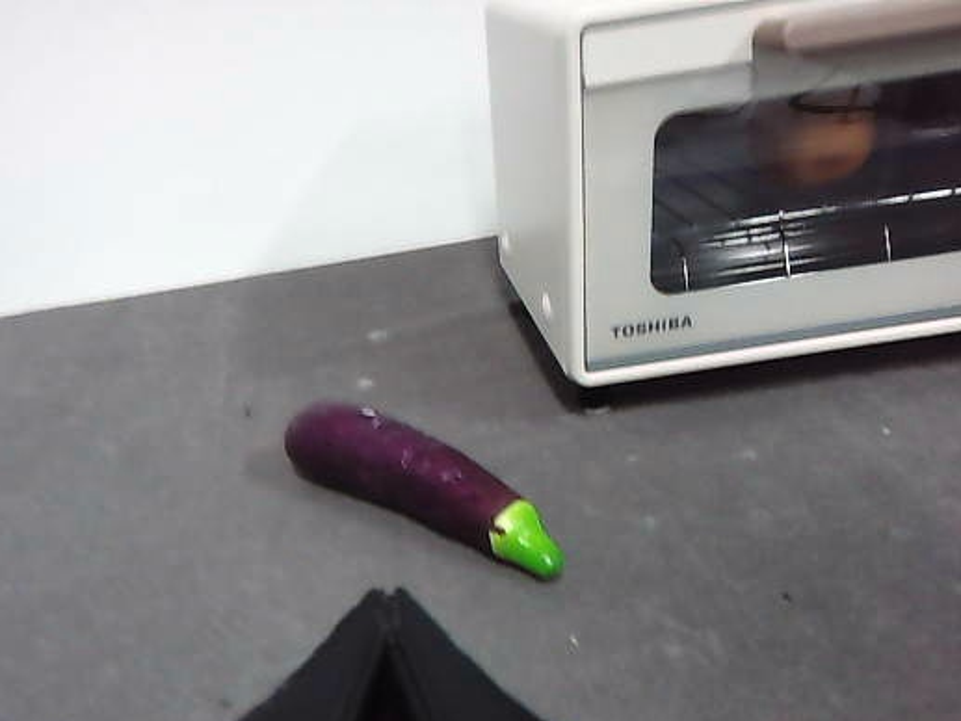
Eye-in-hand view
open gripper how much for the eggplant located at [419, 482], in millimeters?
38
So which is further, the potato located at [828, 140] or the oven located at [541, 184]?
oven
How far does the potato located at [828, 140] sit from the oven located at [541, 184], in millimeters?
134
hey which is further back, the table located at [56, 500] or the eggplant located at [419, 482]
table
